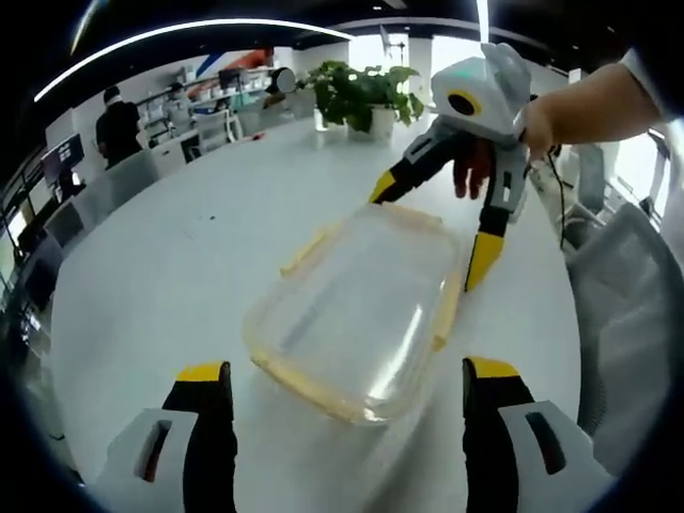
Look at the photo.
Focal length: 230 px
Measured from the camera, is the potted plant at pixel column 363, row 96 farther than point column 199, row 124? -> no
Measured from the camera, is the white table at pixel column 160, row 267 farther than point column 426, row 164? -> yes
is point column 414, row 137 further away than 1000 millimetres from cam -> no
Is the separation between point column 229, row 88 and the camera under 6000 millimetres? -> yes
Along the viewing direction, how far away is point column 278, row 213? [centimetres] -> 34.7 centimetres
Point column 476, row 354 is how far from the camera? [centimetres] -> 17.2 centimetres
